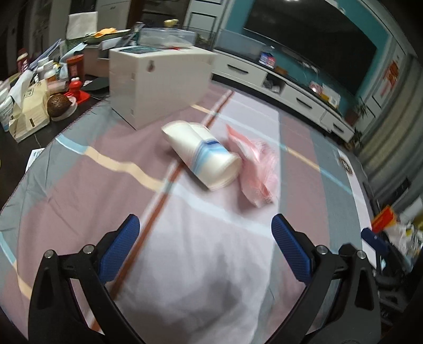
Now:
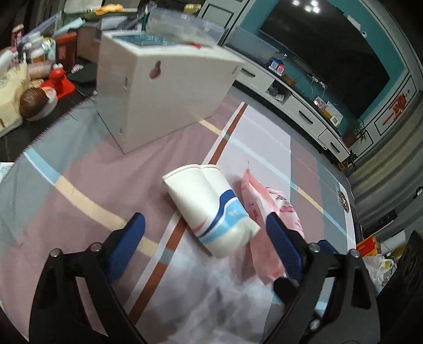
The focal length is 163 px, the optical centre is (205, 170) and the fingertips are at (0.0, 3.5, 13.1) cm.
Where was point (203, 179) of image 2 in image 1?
[191, 129]
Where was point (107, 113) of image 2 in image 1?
[119, 105]
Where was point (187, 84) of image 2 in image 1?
[174, 73]
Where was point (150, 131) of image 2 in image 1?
[153, 111]
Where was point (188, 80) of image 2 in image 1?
[174, 71]
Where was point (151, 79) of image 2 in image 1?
[149, 72]
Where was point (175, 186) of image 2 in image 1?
[170, 133]
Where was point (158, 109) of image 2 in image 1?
[157, 93]
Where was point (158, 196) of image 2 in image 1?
[161, 151]
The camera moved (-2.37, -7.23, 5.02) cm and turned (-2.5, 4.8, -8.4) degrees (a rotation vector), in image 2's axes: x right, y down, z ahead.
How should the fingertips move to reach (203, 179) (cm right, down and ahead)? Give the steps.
Match in image 1: (191, 129)
Lens distortion: small
Without the rotation = (191, 129) rotated by (2.5, -4.8, 8.4) degrees = (184, 118)
Parallax in y = 118 - 179 = -61 px
Pixels from centre = 118 - 170 = -52 px
Depth = (focal length * move down - pixels from centre * move ahead) / parallax = (163 * (-7.23) - (-52) * 5.02) / (-61) = (-1178.49 - (-261.04)) / (-61) = -917.45 / (-61) = 15.0 cm
Right of the camera = (x - centre x) * depth / focal length = (203 - 205) * 15.0 / 163 = -0.2 cm
Down from the camera = (y - centre y) * depth / focal length = (179 - 170) * 15.0 / 163 = 0.8 cm
Offset = (right, down, depth) - fingertips = (-0.2, 0.8, 15.0) - (0.0, 3.5, 13.1) = (-0.2, -2.7, 1.9) cm
Between the fingers? no
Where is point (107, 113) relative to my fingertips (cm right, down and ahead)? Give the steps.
Match in image 1: (119, 105)
Lens distortion: too large to triangulate
Estimated depth ~ 16.1 cm
Right of the camera ~ -11.6 cm
Down from the camera ~ -6.8 cm
Offset = (right, down, depth) - fingertips = (-11.6, -6.8, 16.1) - (0.0, 3.5, 13.1) = (-11.6, -10.3, 3.0) cm
Between the fingers? no
